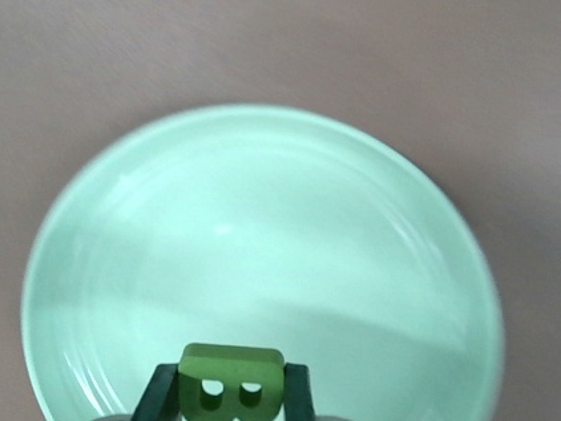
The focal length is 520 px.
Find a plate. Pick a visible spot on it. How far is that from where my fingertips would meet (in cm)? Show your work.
Where the fingertips would meet: at (229, 412), depth: about 16.4 cm
Plate: at (241, 225), depth: about 22.7 cm
Ahead = object depth - fingertip depth = 22.7 - 16.4 = 6.3 cm
Right of the fingertips: about 0.1 cm
Down from the fingertips: about -5.9 cm
Straight-line distance = sqrt(ahead^2 + right^2 + down^2) = sqrt(6.3^2 + 0.1^2 + (-5.9)^2) = 8.6 cm
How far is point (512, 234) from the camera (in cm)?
22.2
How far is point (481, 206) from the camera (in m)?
0.22
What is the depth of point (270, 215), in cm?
22.5
